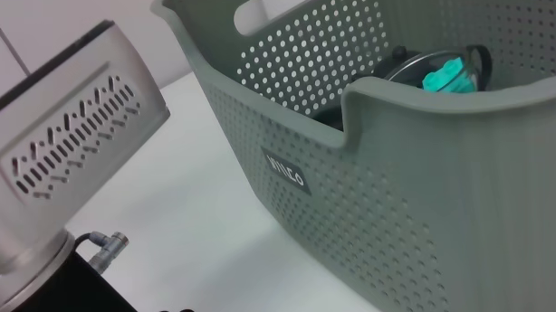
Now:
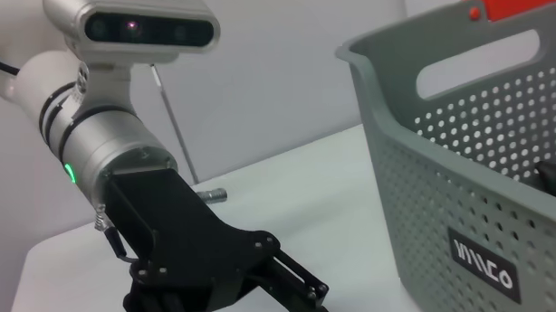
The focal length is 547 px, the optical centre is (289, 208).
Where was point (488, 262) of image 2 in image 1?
[287, 169]
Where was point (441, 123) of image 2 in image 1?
[264, 55]
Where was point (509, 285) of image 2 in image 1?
[302, 183]
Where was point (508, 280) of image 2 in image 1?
[300, 179]
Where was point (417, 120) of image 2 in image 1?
[243, 55]
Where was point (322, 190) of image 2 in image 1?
[187, 128]
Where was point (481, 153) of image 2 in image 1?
[304, 76]
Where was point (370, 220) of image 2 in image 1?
[230, 148]
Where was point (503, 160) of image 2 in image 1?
[324, 79]
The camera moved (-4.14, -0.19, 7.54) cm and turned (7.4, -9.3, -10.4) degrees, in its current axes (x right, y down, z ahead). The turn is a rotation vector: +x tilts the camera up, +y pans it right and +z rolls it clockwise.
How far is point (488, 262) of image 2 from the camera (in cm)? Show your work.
In image 1: (287, 169)
Lens distortion: small
Corrected for the turn = (287, 169) rotated by (-7.4, 9.3, 10.4) degrees = (377, 248)
Disparity in x = 377 - 488 = -111 px
Pixels from centre = 377 - 289 = 88 px
Depth = (focal length · move right - pixels from centre · move ahead) / disparity = (547 · (-4.14) - 88 · 7.54) / (-111) = (-2264.58 - 663.52) / (-111) = -2928.1 / (-111) = 26.4 cm
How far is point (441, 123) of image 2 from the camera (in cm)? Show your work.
In image 1: (264, 55)
Lens distortion: small
Corrected for the turn = (264, 55) rotated by (-7.4, 9.3, 10.4) degrees = (374, 134)
Disparity in x = 374 - 441 = -67 px
Pixels from centre = 374 - 289 = 85 px
Depth = (focal length · move right - pixels from centre · move ahead) / disparity = (547 · (-4.14) - 85 · 7.54) / (-67) = (-2264.58 - 640.9) / (-67) = -2905.48 / (-67) = 43.4 cm
